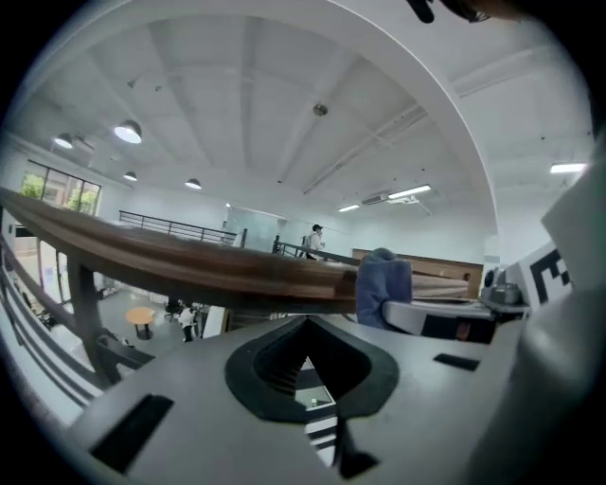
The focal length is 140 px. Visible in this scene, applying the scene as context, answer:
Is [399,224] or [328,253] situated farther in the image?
[399,224]

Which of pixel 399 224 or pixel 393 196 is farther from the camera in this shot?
pixel 399 224

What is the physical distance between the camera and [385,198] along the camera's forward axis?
3.655m

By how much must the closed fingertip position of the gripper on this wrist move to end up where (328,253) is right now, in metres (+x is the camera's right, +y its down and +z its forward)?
(0.297, 0.081, 1.799)

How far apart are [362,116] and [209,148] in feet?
15.015

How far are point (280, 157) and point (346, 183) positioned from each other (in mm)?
2310

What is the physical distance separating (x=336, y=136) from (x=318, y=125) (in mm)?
488

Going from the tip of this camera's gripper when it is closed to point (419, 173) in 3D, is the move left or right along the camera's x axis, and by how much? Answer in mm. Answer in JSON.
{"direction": "right", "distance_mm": 2859}

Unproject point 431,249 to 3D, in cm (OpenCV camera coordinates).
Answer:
(384.2, 18.7, 354.1)

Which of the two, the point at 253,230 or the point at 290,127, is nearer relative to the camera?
the point at 290,127

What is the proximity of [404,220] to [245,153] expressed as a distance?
19.583 feet

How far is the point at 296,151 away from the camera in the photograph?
3603mm

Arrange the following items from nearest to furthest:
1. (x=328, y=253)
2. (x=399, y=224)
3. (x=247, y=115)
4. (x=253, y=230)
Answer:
1. (x=328, y=253)
2. (x=247, y=115)
3. (x=399, y=224)
4. (x=253, y=230)

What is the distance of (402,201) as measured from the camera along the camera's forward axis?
3.372 metres

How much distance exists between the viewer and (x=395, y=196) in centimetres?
342.3

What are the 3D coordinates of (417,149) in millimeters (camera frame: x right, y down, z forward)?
(2292, -1943, 2172)

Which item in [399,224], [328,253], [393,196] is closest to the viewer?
[328,253]

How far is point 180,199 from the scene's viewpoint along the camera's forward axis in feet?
15.706

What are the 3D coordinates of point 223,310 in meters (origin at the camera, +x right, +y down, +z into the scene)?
(-2.009, 1.648, 3.062)

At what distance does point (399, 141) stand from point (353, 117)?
40.41 inches

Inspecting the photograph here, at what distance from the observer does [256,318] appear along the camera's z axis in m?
3.912

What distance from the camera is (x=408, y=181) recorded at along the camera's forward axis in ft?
10.774

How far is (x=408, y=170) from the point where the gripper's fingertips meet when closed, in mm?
4214

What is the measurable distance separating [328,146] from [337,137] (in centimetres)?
40.5

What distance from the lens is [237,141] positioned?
3439 mm

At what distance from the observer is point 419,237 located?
3.948 m
